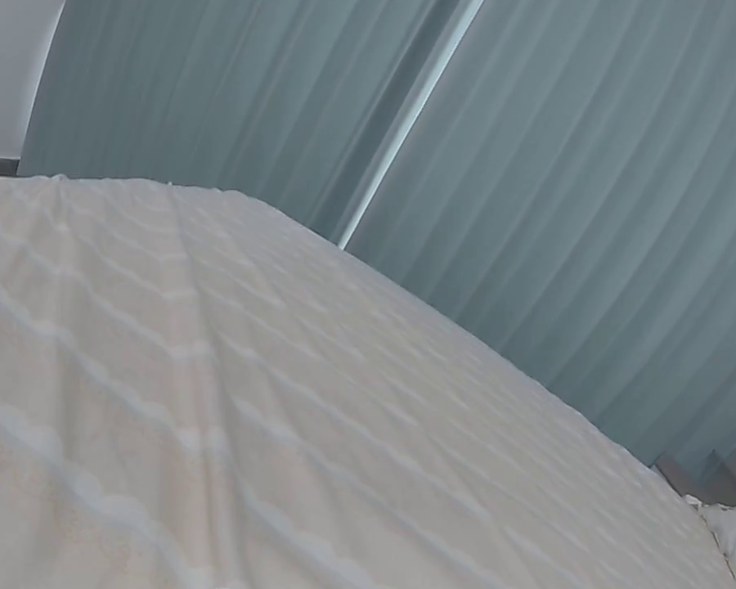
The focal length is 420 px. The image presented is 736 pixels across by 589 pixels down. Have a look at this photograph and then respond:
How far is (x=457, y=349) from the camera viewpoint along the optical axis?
0.858 m

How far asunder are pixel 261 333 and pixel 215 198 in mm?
598

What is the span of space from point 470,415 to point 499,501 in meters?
0.170

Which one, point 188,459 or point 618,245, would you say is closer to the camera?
point 188,459

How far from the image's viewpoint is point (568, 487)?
55.7 centimetres

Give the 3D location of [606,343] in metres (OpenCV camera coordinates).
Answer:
(0.808, 0.130, 1.400)

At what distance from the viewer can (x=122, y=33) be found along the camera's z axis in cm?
138.2

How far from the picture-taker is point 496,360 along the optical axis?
1.005 m

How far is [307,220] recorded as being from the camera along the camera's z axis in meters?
1.466

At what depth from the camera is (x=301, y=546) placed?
0.202 metres

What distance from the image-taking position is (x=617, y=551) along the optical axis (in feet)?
1.541

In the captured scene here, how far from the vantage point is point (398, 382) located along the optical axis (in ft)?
1.664

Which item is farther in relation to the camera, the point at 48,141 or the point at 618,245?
the point at 48,141

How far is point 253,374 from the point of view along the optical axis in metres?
0.336

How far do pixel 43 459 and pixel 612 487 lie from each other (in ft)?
2.858

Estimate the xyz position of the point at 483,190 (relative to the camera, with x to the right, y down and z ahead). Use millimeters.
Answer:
(365, -330, 1383)

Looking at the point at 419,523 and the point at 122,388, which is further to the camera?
the point at 419,523

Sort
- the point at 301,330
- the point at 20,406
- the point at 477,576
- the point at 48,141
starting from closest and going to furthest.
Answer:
the point at 20,406 → the point at 477,576 → the point at 301,330 → the point at 48,141

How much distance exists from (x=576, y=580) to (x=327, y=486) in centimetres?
28.7

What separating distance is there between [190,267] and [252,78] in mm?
1193

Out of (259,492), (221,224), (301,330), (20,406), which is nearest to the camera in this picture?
(20,406)

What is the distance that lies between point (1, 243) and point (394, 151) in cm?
123.4

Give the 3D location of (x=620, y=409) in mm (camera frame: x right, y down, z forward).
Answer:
(917, 356, 1433)
